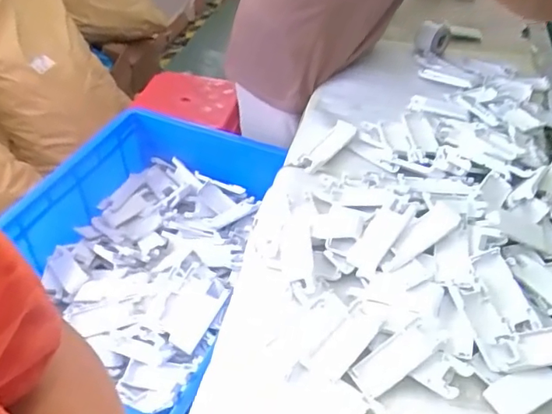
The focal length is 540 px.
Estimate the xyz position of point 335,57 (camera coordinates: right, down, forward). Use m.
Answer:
(0.115, -0.287, 1.038)

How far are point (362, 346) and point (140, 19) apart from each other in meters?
1.911

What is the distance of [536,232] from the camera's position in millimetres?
708

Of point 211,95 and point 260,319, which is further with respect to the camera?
point 211,95

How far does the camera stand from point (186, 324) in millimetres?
743

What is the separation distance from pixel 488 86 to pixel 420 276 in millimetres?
553

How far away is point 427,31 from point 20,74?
3.792 ft

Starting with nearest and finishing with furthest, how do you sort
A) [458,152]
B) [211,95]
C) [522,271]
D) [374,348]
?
[374,348] → [522,271] → [458,152] → [211,95]

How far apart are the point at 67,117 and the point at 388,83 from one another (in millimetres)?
1069

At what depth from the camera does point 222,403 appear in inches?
20.62

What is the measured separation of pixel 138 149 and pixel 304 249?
0.526 metres

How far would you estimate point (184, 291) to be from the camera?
77.2 cm

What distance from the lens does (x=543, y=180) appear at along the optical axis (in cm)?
78.3

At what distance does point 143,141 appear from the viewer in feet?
3.441

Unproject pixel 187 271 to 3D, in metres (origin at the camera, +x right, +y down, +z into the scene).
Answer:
(-0.133, 0.098, 0.810)

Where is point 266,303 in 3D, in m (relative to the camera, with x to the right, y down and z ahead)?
(-0.011, 0.112, 0.624)

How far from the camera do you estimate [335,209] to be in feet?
2.369

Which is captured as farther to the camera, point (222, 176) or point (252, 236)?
point (222, 176)

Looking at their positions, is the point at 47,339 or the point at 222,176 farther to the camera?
the point at 222,176

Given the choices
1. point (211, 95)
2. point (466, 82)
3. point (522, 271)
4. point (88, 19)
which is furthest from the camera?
point (88, 19)

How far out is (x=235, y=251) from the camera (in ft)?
2.982

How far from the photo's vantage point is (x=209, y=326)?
2.454 ft

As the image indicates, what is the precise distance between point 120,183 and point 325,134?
431 millimetres
